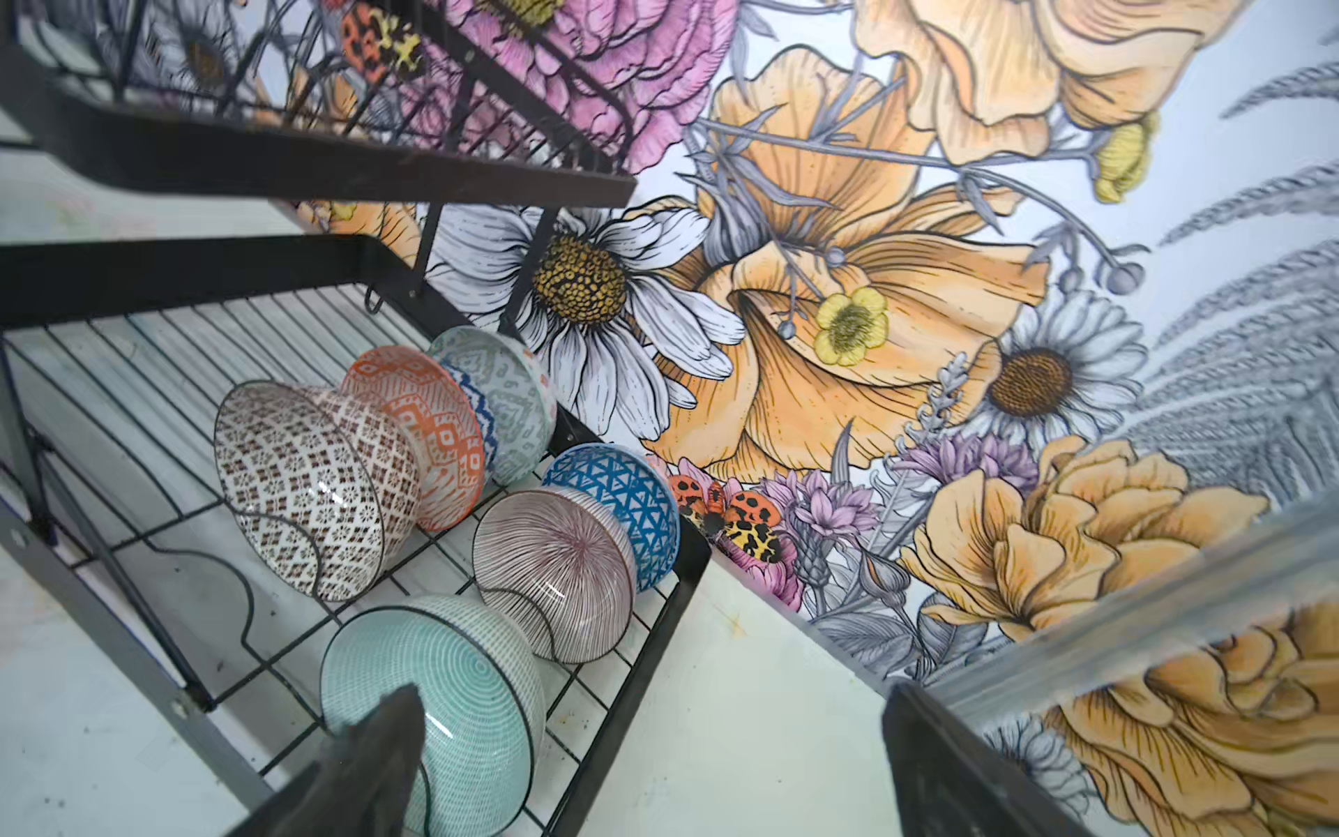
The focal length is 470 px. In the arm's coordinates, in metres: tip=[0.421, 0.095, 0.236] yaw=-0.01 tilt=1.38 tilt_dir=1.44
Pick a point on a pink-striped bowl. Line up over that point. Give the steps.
Pink-striped bowl: at (559, 566)
Spot straight below the gripper: below the image
Error right in the image ≈ 0.037 m
Error up in the image ≈ 0.172 m
Image right, in the arm's axes = (cos(yaw), sin(yaw)) = (cos(-0.01), sin(-0.01)) = (1.000, -0.010)
Image up, in the arm's axes = (-sin(yaw), cos(yaw)) = (0.010, 1.000)
Move = error right × image right + error up × image up = 0.037 × (1.000, -0.010) + 0.172 × (0.010, 1.000) = (0.039, 0.172) m
Goal = tip + move = (0.421, 0.095) + (0.039, 0.172) = (0.460, 0.267) m
Length of the move = √(0.039² + 0.172²) = 0.176 m
Lined up already (within 0.02 m)? 0.176 ≥ 0.02, so no
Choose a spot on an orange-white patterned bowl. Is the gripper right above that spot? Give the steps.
Orange-white patterned bowl: at (427, 427)
Spot straight below the gripper: below the image
Error right in the image ≈ -0.085 m
Error up in the image ≈ 0.240 m
Image right, in the arm's axes = (cos(yaw), sin(yaw)) = (cos(-0.01), sin(-0.01)) = (1.000, -0.010)
Image up, in the arm's axes = (-sin(yaw), cos(yaw)) = (0.010, 1.000)
Move = error right × image right + error up × image up = -0.085 × (1.000, -0.010) + 0.240 × (0.010, 1.000) = (-0.083, 0.241) m
Goal = tip + move = (0.421, 0.095) + (-0.083, 0.241) = (0.338, 0.336) m
Length of the move = √((-0.083)² + 0.241²) = 0.255 m
Lined up (within 0.02 m)? 0.255 ≥ 0.02, so no
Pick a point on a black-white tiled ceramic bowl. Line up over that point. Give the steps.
Black-white tiled ceramic bowl: at (305, 486)
Spot straight below the gripper: below the image
Error right in the image ≈ -0.131 m
Error up in the image ≈ 0.169 m
Image right, in the arm's axes = (cos(yaw), sin(yaw)) = (cos(-0.01), sin(-0.01)) = (1.000, -0.010)
Image up, in the arm's axes = (-sin(yaw), cos(yaw)) = (0.010, 1.000)
Move = error right × image right + error up × image up = -0.131 × (1.000, -0.010) + 0.169 × (0.010, 1.000) = (-0.129, 0.170) m
Goal = tip + move = (0.421, 0.095) + (-0.129, 0.170) = (0.292, 0.265) m
Length of the move = √((-0.129)² + 0.170²) = 0.213 m
Lined up already (within 0.02 m)? 0.213 ≥ 0.02, so no
